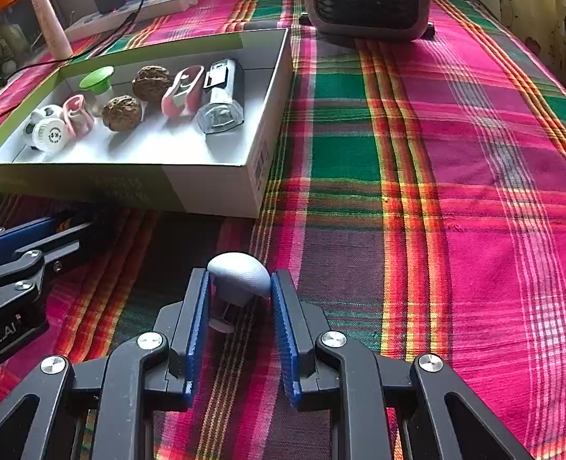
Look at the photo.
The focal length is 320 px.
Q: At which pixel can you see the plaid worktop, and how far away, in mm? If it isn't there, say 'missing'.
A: 448,172, 159 mm
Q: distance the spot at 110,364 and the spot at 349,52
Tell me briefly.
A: The distance separating the spot at 110,364 and the spot at 349,52 is roughly 271 mm.
